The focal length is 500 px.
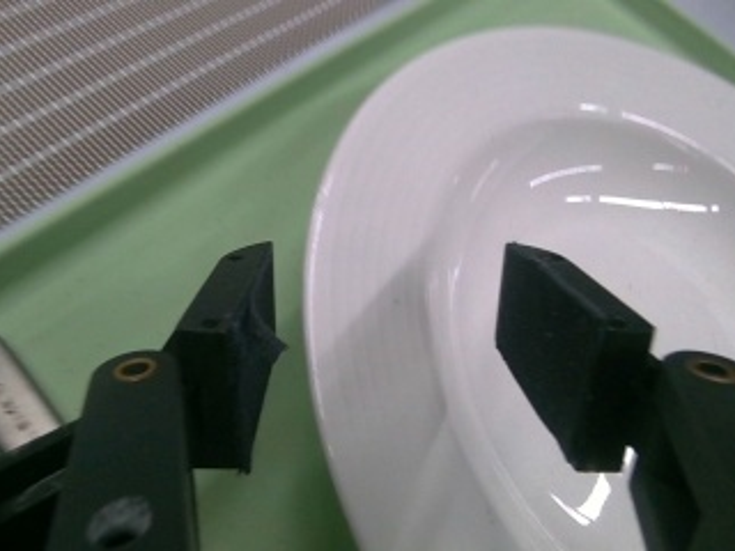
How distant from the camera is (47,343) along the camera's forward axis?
10.9 centimetres

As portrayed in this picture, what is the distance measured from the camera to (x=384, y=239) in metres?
0.117

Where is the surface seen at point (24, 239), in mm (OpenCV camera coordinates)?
(-77, -8, 107)

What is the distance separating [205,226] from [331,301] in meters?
0.054

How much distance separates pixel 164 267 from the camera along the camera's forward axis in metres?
0.125

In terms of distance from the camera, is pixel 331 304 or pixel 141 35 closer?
pixel 331 304

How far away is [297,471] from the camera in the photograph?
115mm

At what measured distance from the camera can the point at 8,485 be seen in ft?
0.190

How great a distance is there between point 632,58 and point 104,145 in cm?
17.4

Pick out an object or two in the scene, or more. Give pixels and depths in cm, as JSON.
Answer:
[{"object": "green tray", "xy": [115, 265], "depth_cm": 12.1}, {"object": "white plate", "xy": [584, 173], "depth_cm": 17.3}]

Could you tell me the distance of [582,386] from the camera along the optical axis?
75 mm

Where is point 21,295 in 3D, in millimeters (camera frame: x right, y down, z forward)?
(-80, 5, 110)

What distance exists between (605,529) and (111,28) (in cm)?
20.9

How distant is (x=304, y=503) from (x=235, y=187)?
0.087 metres

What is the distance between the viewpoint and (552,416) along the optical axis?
8.2 centimetres

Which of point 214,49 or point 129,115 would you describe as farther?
point 214,49

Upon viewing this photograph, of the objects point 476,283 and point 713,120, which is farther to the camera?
point 713,120

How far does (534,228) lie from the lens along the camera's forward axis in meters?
0.165
